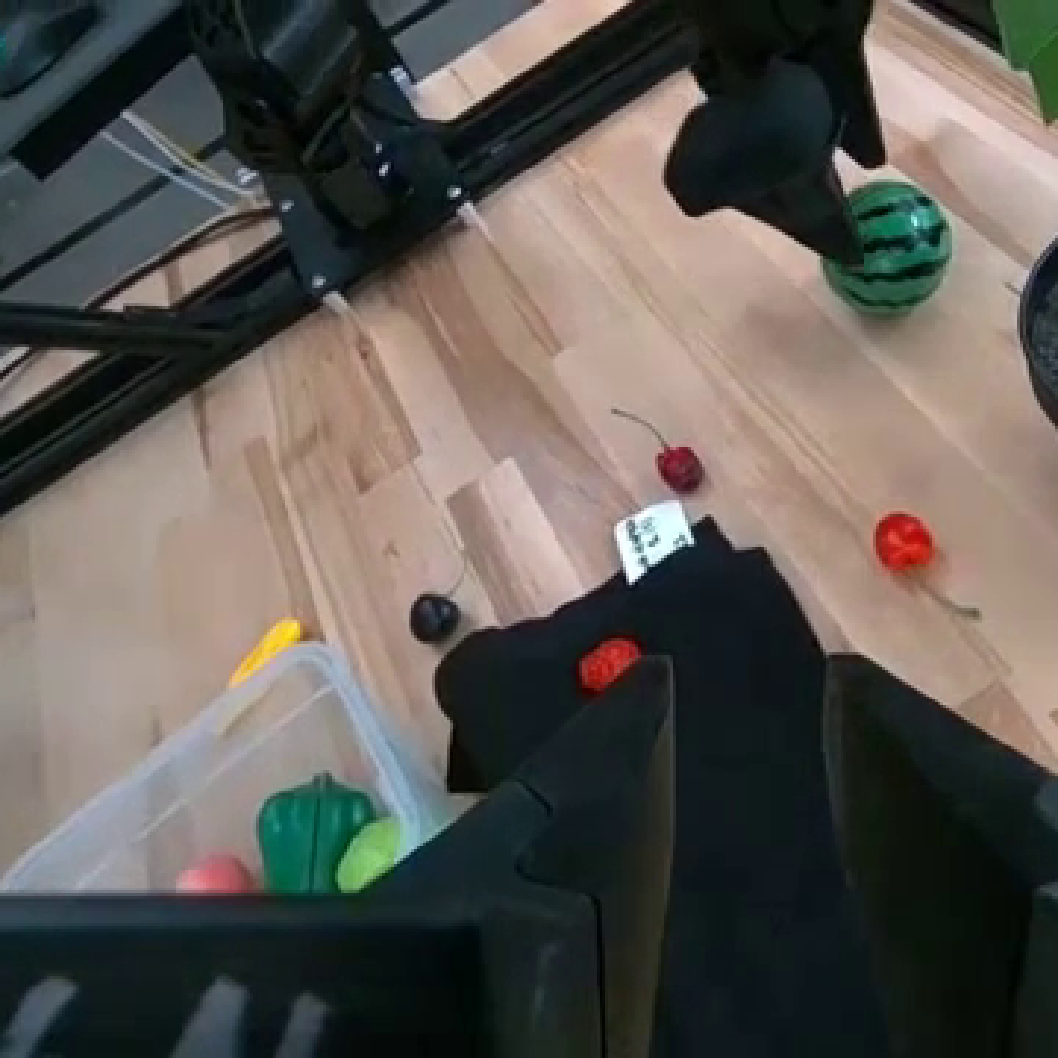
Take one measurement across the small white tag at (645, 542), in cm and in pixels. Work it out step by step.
Actual span ≈ 3.4 cm
Edges: (622, 554), (685, 522)
Span in the image = sqrt((685 - 622)^2 + (554 - 522)^2) = 71 px
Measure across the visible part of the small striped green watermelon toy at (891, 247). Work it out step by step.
Actual span ≈ 6.0 cm
Edges: (865, 313), (915, 190)
Span in the image = sqrt((915 - 865)^2 + (313 - 190)^2) = 133 px
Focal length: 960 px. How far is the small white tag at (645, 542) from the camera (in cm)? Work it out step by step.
Distance = focal length * actual span / span in the image = 960 * 3.4 / 71 = 46.0 cm
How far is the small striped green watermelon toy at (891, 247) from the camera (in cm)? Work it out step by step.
Distance = focal length * actual span / span in the image = 960 * 6.0 / 133 = 43.3 cm
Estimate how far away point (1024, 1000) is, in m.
0.059
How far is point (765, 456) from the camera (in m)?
0.464
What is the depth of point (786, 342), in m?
0.497
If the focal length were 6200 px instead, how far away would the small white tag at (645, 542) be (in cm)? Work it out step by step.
Distance = focal length * actual span / span in the image = 6200 * 3.4 / 71 = 296.9 cm
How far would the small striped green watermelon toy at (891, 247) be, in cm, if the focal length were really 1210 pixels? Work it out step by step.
Distance = focal length * actual span / span in the image = 1210 * 6.0 / 133 = 54.6 cm
